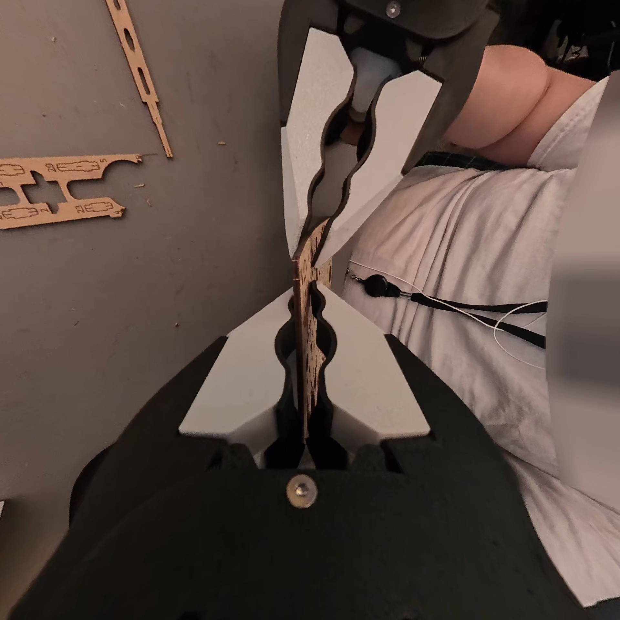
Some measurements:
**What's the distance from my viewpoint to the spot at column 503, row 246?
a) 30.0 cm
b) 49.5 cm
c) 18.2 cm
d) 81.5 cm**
a

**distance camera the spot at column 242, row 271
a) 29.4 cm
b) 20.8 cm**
b

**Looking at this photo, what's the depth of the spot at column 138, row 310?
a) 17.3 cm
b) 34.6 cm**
a

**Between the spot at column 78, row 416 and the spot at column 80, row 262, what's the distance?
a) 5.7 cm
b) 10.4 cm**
b

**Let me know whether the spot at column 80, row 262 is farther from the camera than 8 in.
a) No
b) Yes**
a

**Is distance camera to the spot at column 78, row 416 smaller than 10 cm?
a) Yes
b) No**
b

